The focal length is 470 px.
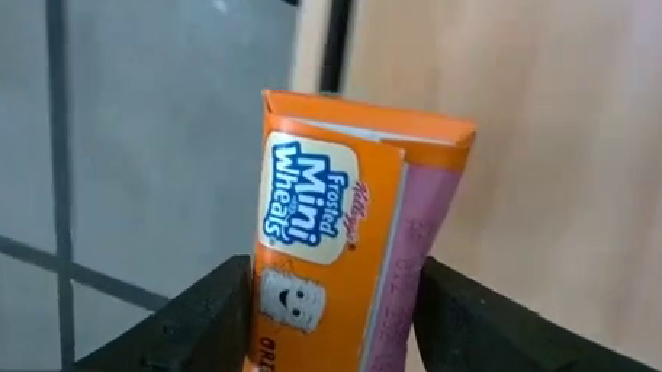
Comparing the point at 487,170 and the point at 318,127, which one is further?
the point at 487,170

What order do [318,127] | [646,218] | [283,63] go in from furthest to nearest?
[283,63], [646,218], [318,127]

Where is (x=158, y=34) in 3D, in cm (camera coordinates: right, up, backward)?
(-44.6, 39.3, -118.4)

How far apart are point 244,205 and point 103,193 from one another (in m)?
0.476

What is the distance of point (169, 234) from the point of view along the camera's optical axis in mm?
1336

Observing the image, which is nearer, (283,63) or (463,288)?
(463,288)

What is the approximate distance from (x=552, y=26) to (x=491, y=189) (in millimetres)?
71

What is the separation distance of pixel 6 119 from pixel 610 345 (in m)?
1.680

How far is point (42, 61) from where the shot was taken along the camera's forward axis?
1308 mm

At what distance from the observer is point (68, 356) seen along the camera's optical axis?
1603 millimetres

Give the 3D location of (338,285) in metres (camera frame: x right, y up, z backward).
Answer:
(0.001, -0.019, -0.088)

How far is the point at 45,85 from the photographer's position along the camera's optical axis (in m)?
1.326

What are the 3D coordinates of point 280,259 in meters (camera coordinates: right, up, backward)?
(-0.010, -0.014, -0.090)

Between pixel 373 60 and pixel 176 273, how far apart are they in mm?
1283

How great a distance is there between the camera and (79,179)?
1381 millimetres

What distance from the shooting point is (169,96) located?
4.003 feet

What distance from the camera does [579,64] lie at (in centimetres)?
19.9

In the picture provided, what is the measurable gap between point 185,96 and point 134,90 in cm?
16.3

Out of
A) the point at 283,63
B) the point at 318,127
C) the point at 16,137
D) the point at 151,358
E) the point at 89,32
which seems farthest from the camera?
the point at 16,137

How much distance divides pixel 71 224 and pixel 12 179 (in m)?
0.267

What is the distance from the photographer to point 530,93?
20.6 centimetres

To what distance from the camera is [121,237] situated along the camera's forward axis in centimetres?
139.3

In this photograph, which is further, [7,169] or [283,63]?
[7,169]
